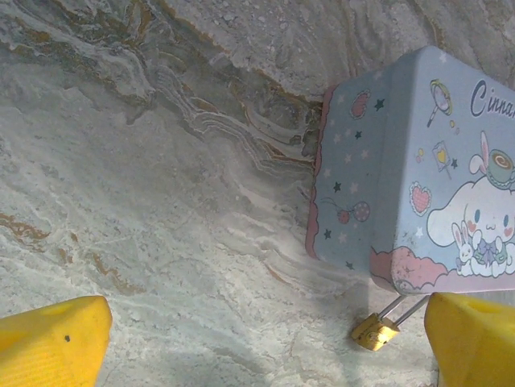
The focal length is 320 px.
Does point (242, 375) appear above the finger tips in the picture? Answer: no
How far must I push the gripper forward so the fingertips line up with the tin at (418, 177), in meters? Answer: 0.080m
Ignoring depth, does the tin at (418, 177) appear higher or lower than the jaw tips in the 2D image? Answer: higher
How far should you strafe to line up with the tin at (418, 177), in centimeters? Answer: 7.8cm right
